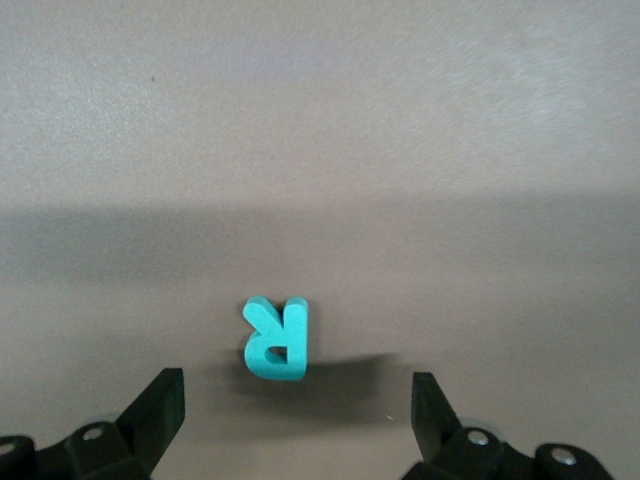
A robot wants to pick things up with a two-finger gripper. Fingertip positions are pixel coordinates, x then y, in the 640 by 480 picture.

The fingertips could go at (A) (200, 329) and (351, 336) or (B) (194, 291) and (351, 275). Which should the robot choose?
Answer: A

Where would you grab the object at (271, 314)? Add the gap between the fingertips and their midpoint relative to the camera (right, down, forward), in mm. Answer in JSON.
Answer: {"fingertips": [[219, 334], [332, 335]], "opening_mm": 47, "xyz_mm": [-19, 37, 160]}

